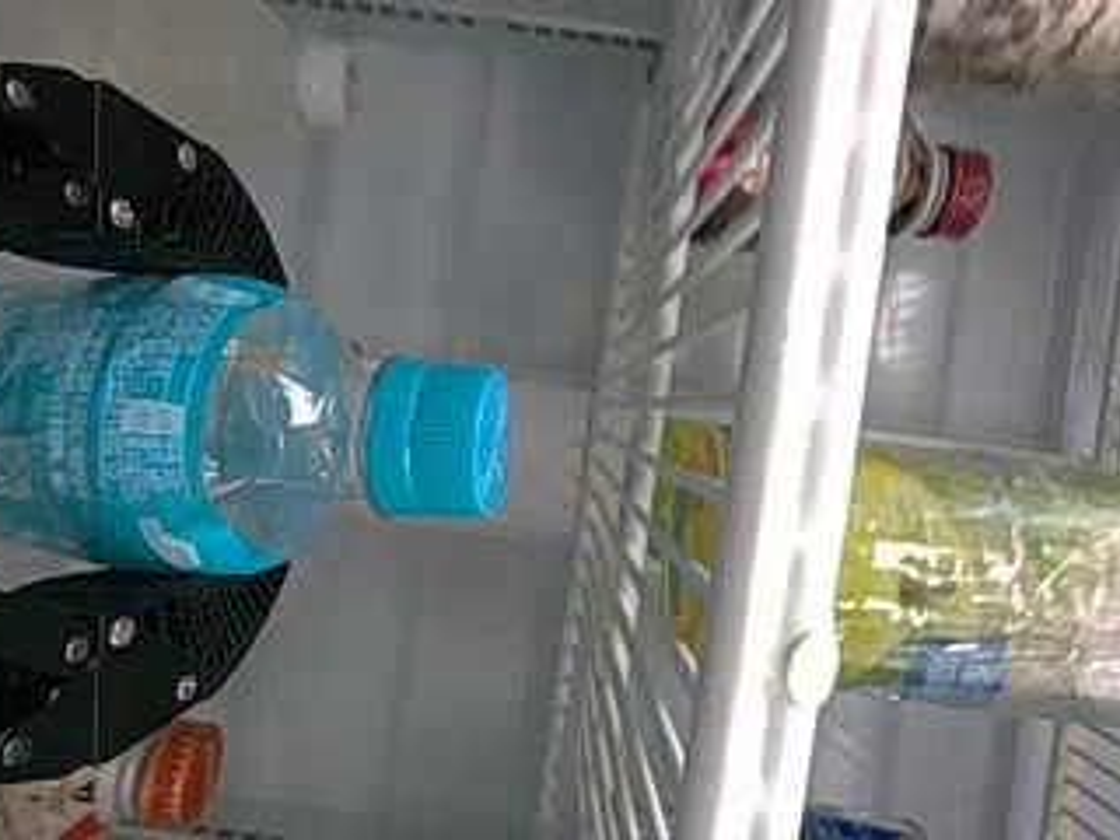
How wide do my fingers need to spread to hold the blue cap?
roughly 30 mm

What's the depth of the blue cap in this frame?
It's about 145 mm away.

